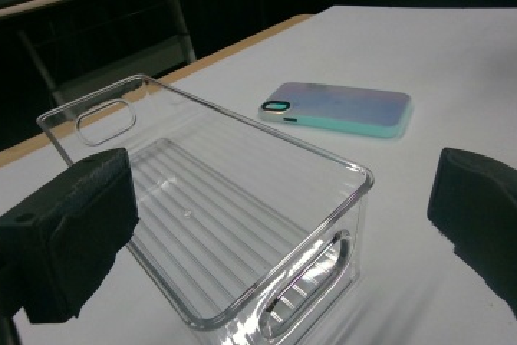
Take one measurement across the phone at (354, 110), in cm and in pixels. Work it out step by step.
True span ≈ 15.2 cm
Opposite edges: (266, 99), (408, 117)
Span in the image = √((408 − 266)² + (117 − 99)²) = 143 px
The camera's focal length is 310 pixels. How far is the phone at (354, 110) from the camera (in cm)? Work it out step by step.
Distance = focal length × true span ÷ span in the image = 310 × 15.2 ÷ 143 = 33.0 cm
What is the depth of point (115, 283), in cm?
20.3
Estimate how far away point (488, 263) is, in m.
0.070
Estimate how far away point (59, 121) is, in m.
0.266
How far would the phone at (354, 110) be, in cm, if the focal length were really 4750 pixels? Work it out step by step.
Distance = focal length × true span ÷ span in the image = 4750 × 15.2 ÷ 143 = 504.9 cm
